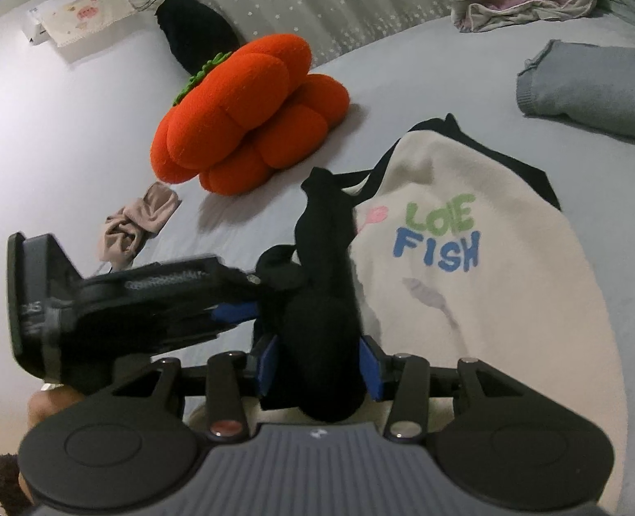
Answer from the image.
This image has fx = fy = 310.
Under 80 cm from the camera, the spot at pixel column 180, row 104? Yes.
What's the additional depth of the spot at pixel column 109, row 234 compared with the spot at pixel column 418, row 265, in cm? Around 54.1 cm.
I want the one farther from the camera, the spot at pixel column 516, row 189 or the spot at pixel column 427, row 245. The spot at pixel column 427, row 245.
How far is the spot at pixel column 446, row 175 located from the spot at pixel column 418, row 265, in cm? Around 6.9 cm.
